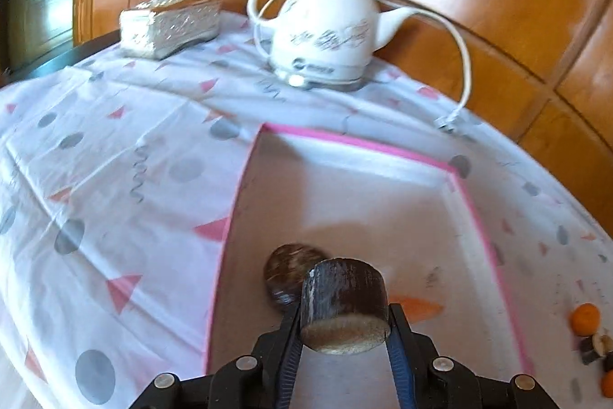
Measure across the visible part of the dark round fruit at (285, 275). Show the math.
True size ≈ 3.6 cm
Edge pixels: (270, 299), (307, 244)
Apparent size = √((307 - 270)² + (299 - 244)²) = 66 px
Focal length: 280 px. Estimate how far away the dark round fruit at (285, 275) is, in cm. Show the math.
Depth = focal length · true size / apparent size = 280 · 3.6 / 66 = 15.3 cm
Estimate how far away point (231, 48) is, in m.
0.362
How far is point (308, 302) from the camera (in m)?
0.100
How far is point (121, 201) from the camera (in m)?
0.155
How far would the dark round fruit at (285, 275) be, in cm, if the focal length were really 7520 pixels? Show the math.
Depth = focal length · true size / apparent size = 7520 · 3.6 / 66 = 410.2 cm
